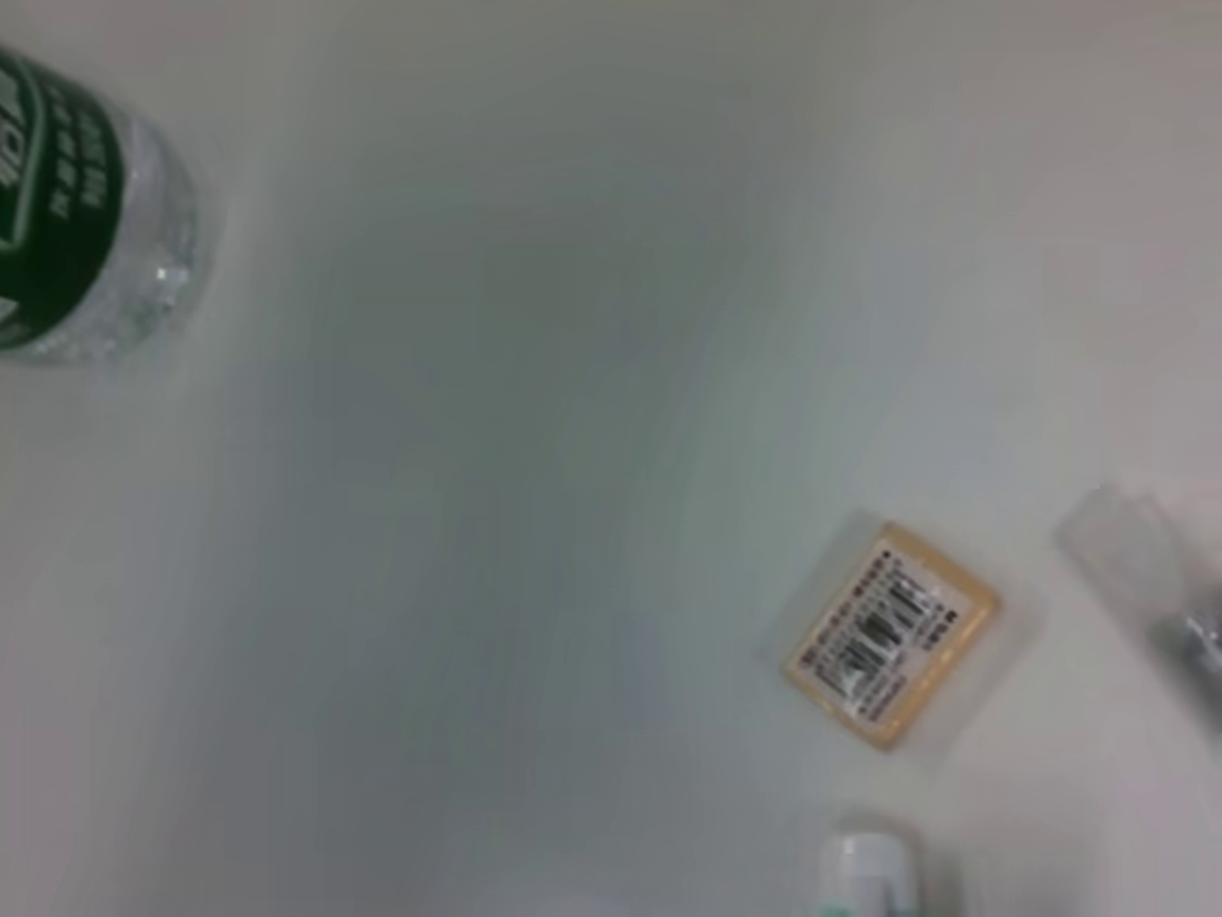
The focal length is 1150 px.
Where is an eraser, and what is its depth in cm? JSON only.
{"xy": [888, 633], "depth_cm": 18.9}
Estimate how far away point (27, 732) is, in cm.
25.7
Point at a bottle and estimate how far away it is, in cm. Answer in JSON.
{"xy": [77, 213], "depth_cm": 21.9}
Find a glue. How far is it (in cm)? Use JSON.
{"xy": [1127, 537], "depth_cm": 19.0}
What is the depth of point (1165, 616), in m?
0.19
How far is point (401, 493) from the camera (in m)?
0.23
